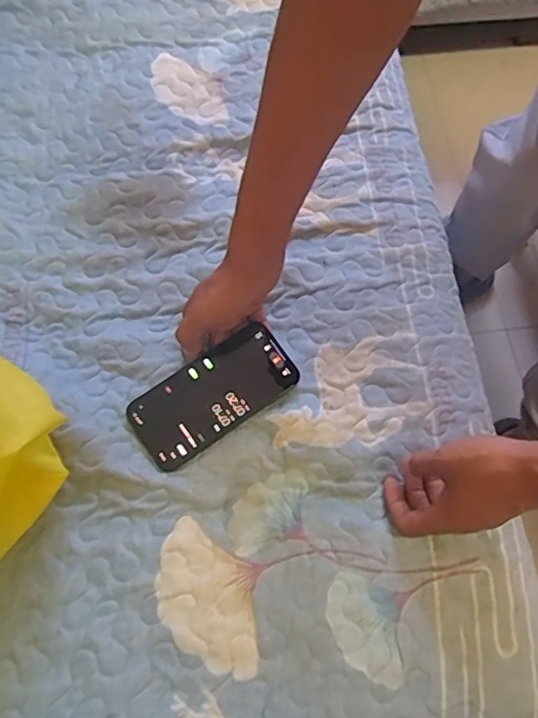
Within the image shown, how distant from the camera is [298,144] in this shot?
16.05 inches

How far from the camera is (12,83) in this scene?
672 mm

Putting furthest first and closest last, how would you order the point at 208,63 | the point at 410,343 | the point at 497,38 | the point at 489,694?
the point at 497,38
the point at 208,63
the point at 410,343
the point at 489,694

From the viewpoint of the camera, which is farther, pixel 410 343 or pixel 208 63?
pixel 208 63

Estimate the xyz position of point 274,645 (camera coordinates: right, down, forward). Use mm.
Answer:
(4, 235, 457)

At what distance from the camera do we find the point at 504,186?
0.593 m

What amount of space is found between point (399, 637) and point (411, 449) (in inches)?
6.17

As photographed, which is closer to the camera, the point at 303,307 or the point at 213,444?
the point at 213,444

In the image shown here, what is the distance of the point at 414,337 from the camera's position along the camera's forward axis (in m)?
0.557

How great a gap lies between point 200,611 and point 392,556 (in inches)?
6.67

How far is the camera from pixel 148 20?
2.340 feet

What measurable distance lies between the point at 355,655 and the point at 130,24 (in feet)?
2.480

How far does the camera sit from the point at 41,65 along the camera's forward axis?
0.694 m

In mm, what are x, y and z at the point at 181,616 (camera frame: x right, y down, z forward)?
(-73, 213, 462)

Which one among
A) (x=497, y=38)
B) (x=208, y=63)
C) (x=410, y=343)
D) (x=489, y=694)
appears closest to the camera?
(x=489, y=694)

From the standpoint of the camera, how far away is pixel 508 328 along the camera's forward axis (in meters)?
1.010

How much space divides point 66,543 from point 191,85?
1.768 ft

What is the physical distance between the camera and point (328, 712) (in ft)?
1.435

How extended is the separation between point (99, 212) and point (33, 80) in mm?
210

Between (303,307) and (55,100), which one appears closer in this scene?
(303,307)

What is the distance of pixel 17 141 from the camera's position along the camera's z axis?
64.5 cm

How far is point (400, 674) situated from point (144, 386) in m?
0.333

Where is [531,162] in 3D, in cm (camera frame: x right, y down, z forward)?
(25.7, -19.2, 54.5)
